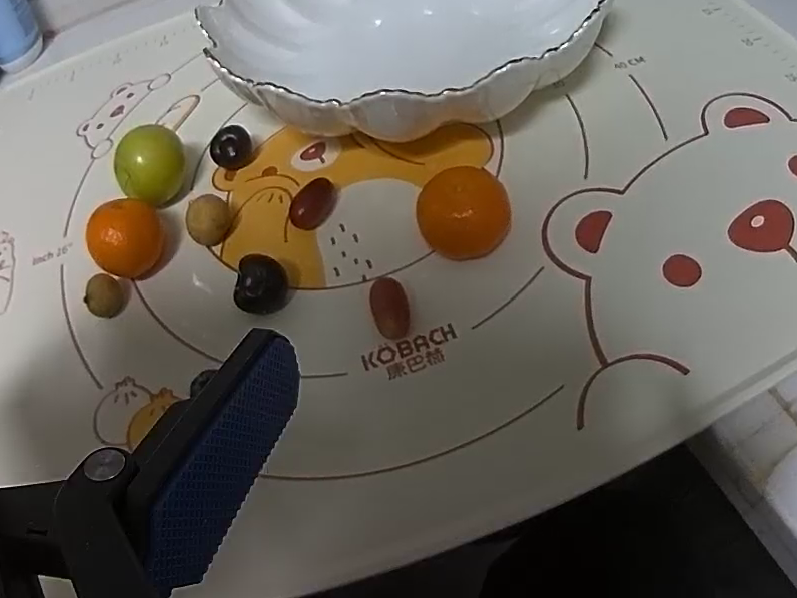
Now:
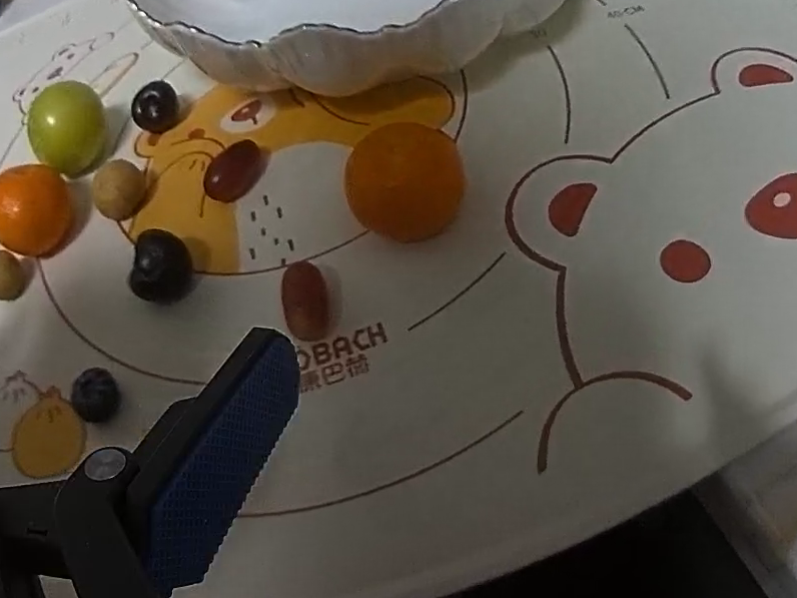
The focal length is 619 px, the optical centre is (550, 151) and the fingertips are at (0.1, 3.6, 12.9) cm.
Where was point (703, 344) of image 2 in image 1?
[697, 332]
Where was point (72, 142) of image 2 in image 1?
[160, 179]
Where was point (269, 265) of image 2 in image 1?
[353, 281]
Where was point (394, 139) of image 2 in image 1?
[456, 181]
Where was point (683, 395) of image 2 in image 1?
[683, 370]
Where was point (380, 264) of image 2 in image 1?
[445, 278]
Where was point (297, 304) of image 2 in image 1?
[385, 311]
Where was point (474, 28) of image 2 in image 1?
[513, 88]
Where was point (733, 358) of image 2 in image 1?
[721, 342]
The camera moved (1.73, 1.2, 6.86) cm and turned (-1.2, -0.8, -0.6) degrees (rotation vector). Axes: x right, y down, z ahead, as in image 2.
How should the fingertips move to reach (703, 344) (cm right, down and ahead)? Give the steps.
Same point in image 1: (697, 332)
Lens distortion: too large to triangulate
Estimated depth ≈ 20.3 cm
Right of the camera ≈ 5.3 cm
Down from the camera ≈ 6.7 cm
From the fingertips = (right, down, depth) - fingertips = (5.3, 6.7, 20.3) - (0.1, 3.6, 12.9) = (5.2, 3.1, 7.4) cm
Between the fingers? no
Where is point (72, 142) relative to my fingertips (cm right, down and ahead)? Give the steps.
Same point in image 1: (160, 179)
Lens distortion: too large to triangulate
Estimated depth ≈ 24.0 cm
Right of the camera ≈ -23.7 cm
Down from the camera ≈ -0.4 cm
From the fingertips = (right, down, depth) - fingertips = (-23.7, -0.4, 24.0) - (0.1, 3.6, 12.9) = (-23.8, -4.0, 11.1) cm
Between the fingers? no
